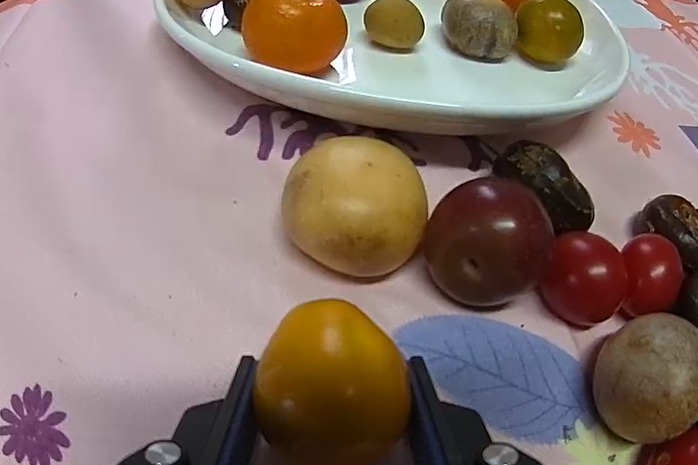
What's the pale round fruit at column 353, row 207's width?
4.4 centimetres.

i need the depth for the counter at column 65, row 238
14.7 centimetres.

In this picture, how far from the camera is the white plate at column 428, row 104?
14.1 centimetres.

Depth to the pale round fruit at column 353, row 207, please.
12.9 centimetres.

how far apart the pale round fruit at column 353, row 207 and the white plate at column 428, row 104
4.5 centimetres.

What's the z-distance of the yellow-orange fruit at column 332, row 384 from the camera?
9.4 centimetres.

